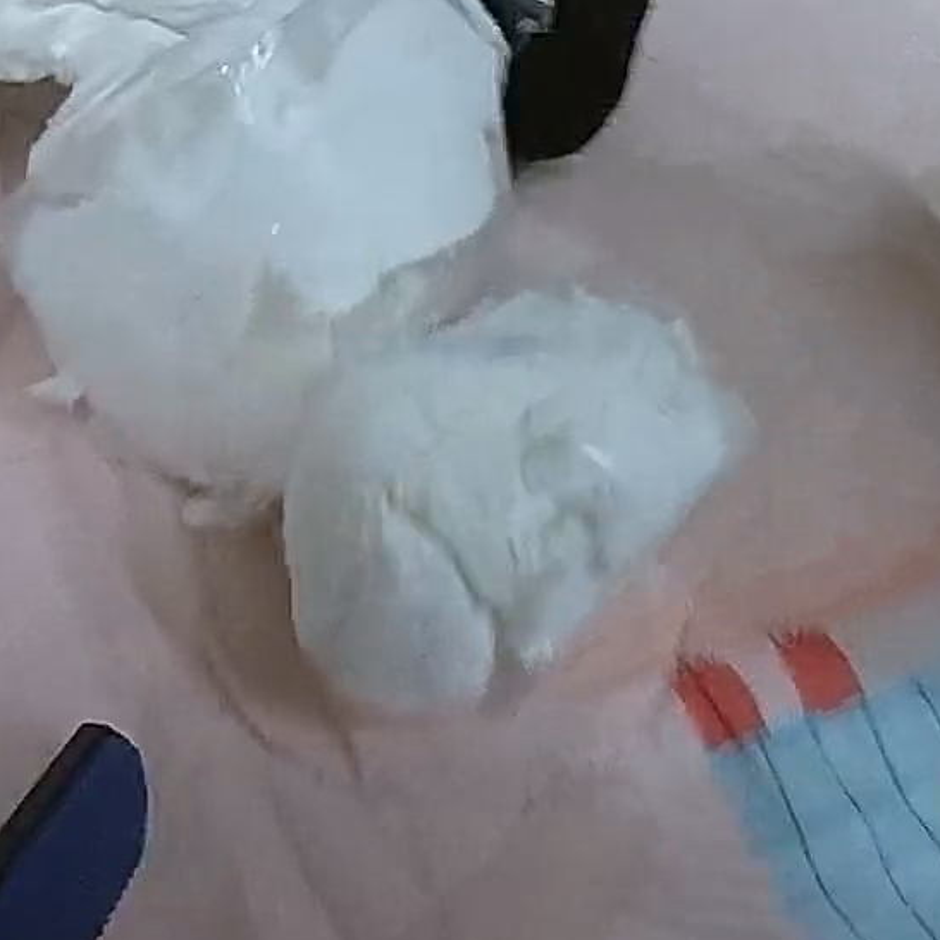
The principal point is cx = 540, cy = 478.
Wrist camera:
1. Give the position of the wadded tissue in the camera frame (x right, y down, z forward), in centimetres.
-0.4, 0.6, 12.1
